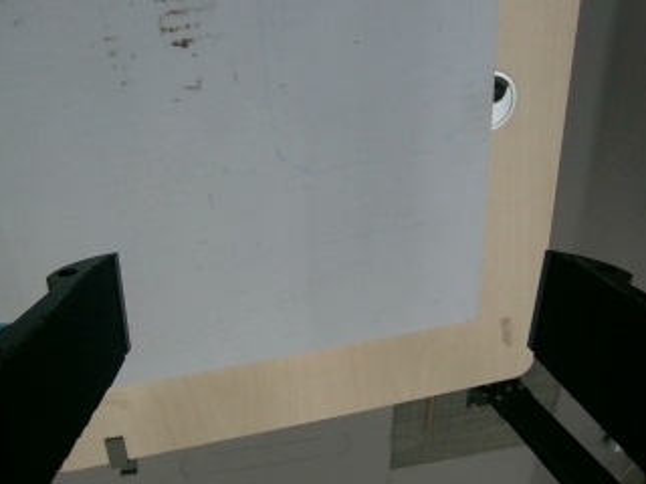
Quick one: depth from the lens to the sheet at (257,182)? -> 15.2 inches or so.
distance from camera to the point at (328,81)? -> 14.6 inches, roughly.
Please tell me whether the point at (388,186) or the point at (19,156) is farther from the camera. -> The point at (388,186) lies farther out.
